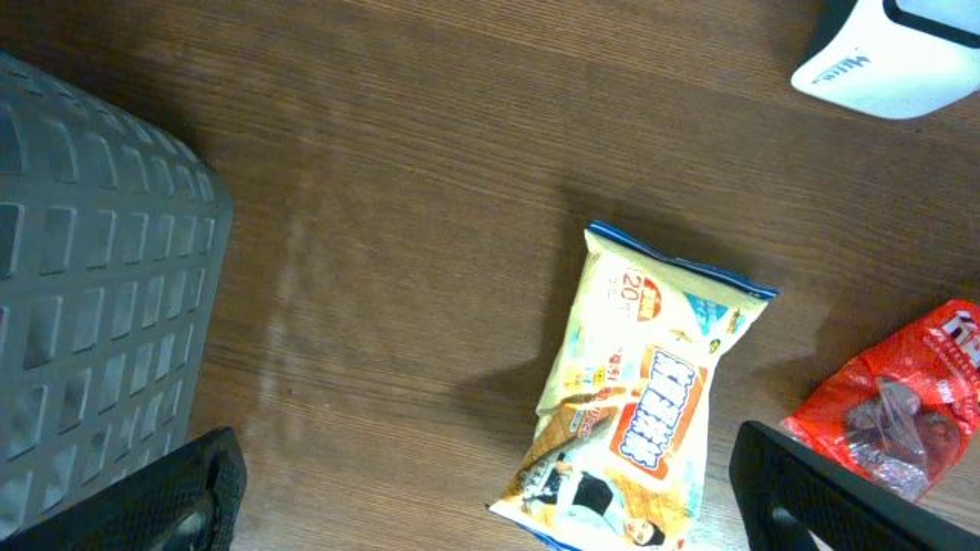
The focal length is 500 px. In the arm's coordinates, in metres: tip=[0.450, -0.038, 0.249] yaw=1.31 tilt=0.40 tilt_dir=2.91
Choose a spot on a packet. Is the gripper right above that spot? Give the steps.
Packet: at (604, 490)
Spot straight below the gripper: (493, 303)
Offset right in the picture ≈ 0.071 m
Offset up in the picture ≈ -0.112 m
Picture right, in the arm's axes = (cos(yaw), sin(yaw)) = (cos(1.31), sin(1.31)) = (0.258, 0.966)
Picture up, in the arm's axes = (-sin(yaw), cos(yaw)) = (-0.966, 0.258)
Move = offset right * picture right + offset up * picture up = 0.071 * (0.258, 0.966) + (-0.112) * (-0.966, 0.258) = (0.127, 0.040) m
Target = tip + move = (0.450, -0.038) + (0.127, 0.040) = (0.577, 0.002) m
Distance to move = sqrt(0.127^2 + 0.040^2) = 0.133 m
Lined up (within 0.02 m)? 0.133 >= 0.02, so no
